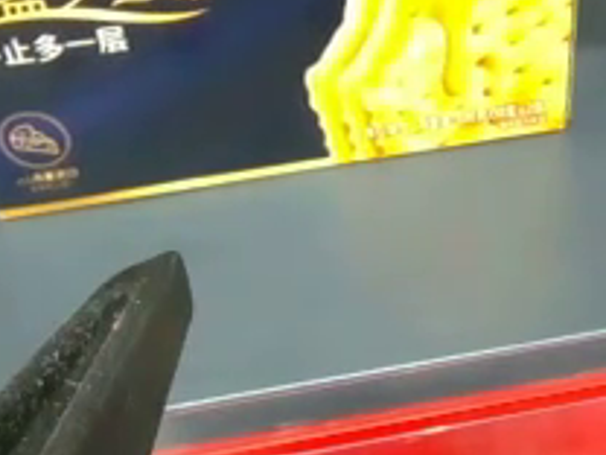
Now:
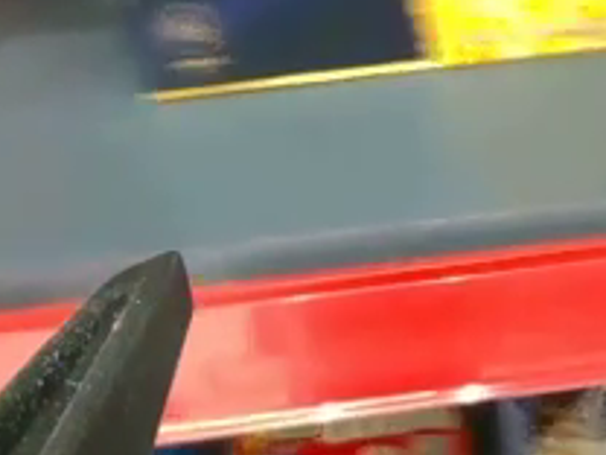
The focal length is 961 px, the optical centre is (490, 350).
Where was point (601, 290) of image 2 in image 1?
[525, 445]
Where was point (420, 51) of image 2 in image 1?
[310, 150]
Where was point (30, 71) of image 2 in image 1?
out of view
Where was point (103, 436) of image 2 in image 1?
on the gripper
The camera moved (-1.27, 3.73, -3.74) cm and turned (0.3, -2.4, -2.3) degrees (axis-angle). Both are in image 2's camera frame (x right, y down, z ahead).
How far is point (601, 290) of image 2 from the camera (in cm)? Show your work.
Same point in image 1: (525, 445)
Lens distortion: small
Without the rotation = (525, 445) rotated by (-0.3, 2.4, 2.3) degrees = (561, 452)
Disparity in y = 452 - 290 = 162 px
Pixels from centre = 452 - 350 = 102 px
Depth = (focal length * move down - pixels from centre * move ahead) / disparity = (961 * 3.73 - 102 * (-3.74)) / 162 = (3584.53 - (-381.48)) / 162 = 3966.01 / 162 = 24.5 cm
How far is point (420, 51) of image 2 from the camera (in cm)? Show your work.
Same point in image 1: (310, 150)
Lens distortion: small
Without the rotation = (310, 150) rotated by (-0.3, 2.4, 2.3) degrees = (360, 150)
Disparity in y = 150 - 51 = 99 px
Pixels from centre = 150 - 350 = -200 px
Depth = (focal length * move down - pixels from centre * move ahead) / disparity = (961 * 3.73 - (-200) * (-3.74)) / 99 = (3584.53 - 748) / 99 = 2836.53 / 99 = 28.7 cm
